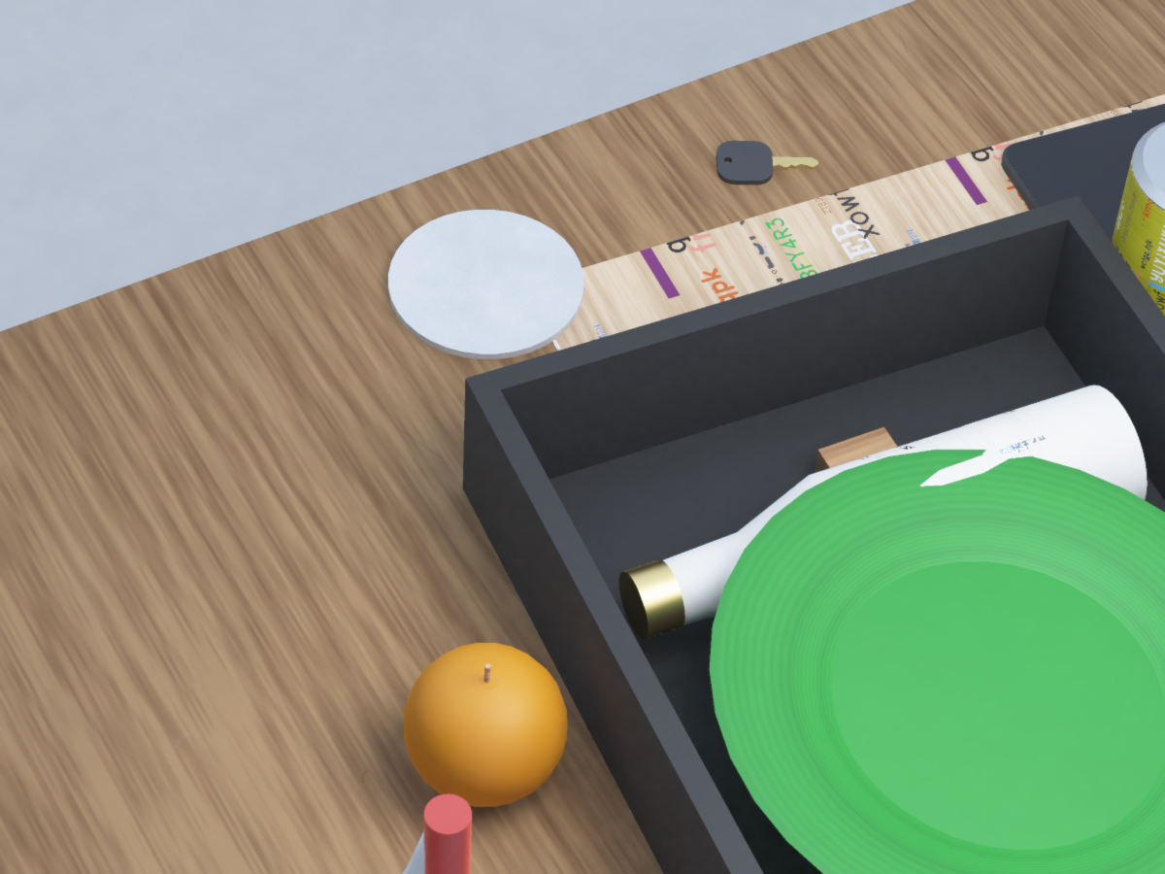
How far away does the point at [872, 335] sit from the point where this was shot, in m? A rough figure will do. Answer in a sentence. The camera's distance to the point at [872, 335] comes out to 1.5 meters.
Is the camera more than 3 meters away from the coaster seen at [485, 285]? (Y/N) N
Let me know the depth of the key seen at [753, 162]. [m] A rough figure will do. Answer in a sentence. The distance between the lens and the key seen at [753, 162] is 1.6 meters.
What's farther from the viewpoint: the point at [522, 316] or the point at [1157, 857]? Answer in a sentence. From the camera's viewpoint, the farther of the point at [522, 316] and the point at [1157, 857] is the point at [522, 316].
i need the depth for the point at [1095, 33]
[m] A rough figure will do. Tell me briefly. The point at [1095, 33] sits 1.7 meters from the camera.
